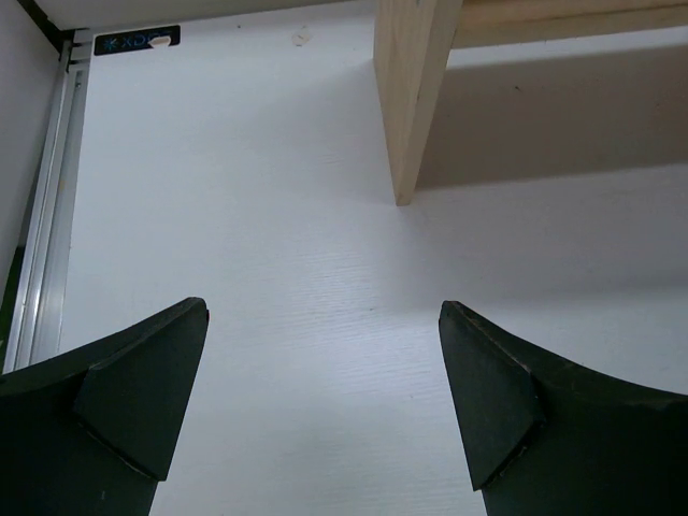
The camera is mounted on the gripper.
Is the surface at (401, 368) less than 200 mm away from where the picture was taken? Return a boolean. False
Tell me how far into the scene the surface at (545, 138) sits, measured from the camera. 452 mm.
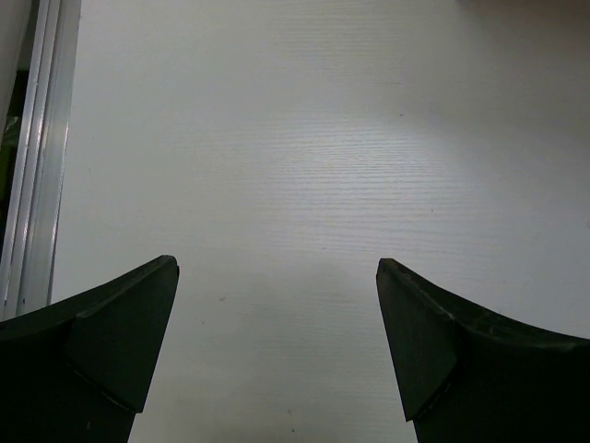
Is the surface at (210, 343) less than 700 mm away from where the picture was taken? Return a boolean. True
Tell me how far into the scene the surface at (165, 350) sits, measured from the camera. 304 mm.
